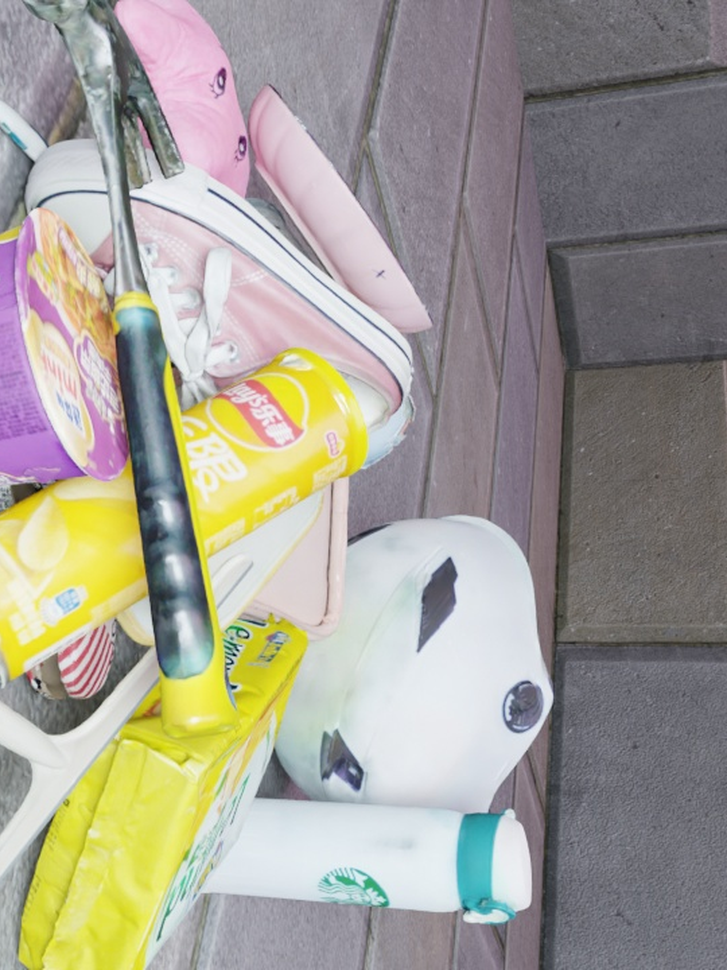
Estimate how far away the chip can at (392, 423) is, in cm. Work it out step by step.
Edge pixels: (255, 196), (371, 466)
Physical size parallel to the image plane ≈ 19.6 cm
Size in the image = √((371 − 255)² + (466 − 196)²) = 294 px
Focal length ≈ 1240 px
Depth = focal length × physical size / size in the image = 1240 × 19.6 / 294 = 82.7 cm
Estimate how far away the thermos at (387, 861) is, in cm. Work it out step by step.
Edge pixels: (205, 880), (532, 894)
Physical size parallel to the image plane ≈ 21.6 cm
Size in the image = √((532 − 205)² + (894 − 880)²) = 327 px
Depth = focal length × physical size / size in the image = 1240 × 21.6 / 327 = 81.9 cm
